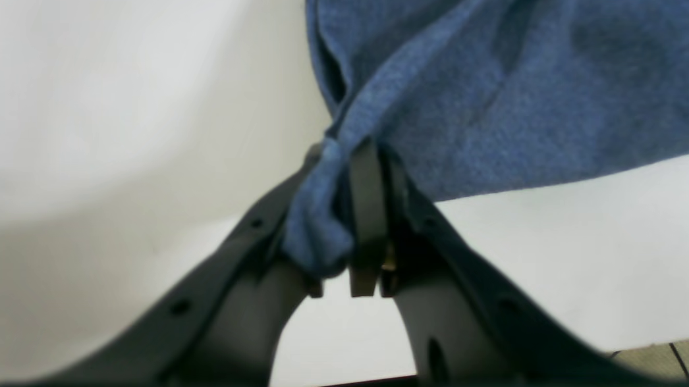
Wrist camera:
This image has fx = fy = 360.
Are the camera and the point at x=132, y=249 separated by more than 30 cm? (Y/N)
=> N.
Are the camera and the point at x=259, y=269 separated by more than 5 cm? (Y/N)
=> Y.
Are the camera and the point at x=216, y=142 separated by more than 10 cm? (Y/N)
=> Y.
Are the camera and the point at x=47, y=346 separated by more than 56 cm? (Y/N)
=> N.
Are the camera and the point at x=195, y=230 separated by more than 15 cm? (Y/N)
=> Y.
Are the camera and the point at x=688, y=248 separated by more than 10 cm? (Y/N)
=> Y.
